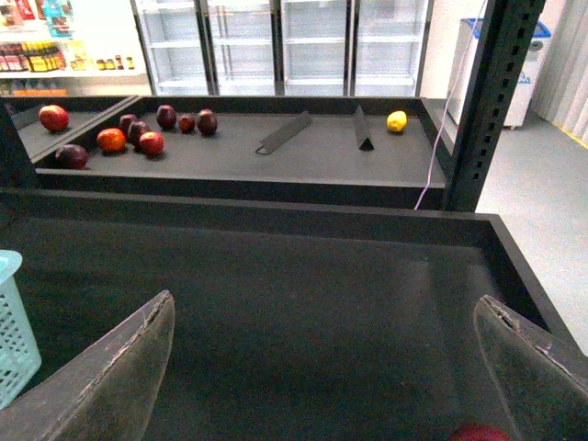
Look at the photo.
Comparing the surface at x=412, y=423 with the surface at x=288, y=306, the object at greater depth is the surface at x=288, y=306.
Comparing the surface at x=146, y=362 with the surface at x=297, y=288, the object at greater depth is the surface at x=297, y=288.
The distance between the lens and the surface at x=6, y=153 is 86.2 cm.
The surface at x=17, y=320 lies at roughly 48.0 cm from the camera.
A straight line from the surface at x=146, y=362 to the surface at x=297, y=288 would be 60.9 cm long.
